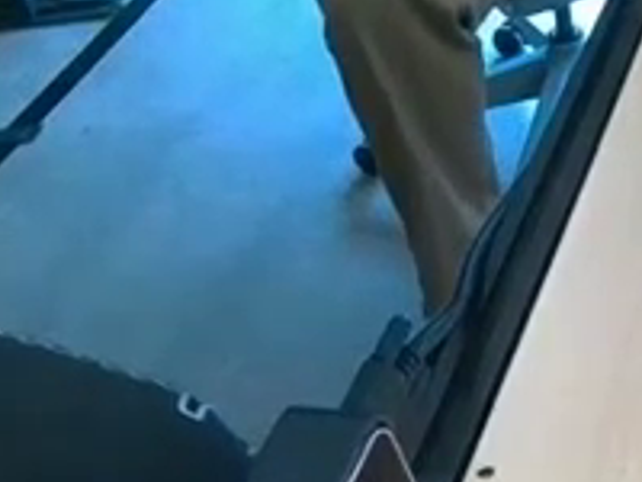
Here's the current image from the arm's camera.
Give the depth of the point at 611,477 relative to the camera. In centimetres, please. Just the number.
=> 26.2
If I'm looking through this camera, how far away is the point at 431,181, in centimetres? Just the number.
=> 115.7
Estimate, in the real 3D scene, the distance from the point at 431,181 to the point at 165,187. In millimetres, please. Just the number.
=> 915
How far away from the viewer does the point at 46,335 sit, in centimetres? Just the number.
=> 174.1
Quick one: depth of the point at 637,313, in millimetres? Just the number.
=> 304
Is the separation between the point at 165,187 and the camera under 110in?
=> Yes.
